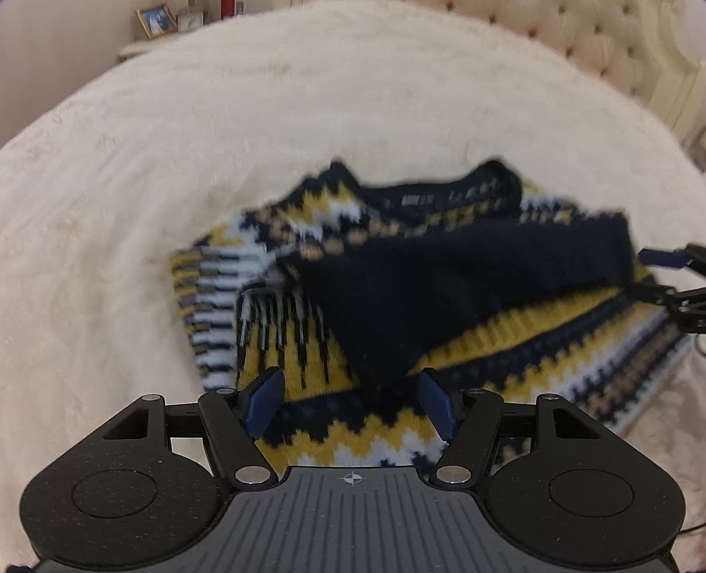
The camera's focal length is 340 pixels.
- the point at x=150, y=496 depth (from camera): 0.048 m
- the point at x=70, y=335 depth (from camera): 0.156 m
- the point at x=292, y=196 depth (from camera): 0.243 m
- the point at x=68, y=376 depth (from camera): 0.141 m
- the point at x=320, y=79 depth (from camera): 0.407 m
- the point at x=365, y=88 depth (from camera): 0.404 m
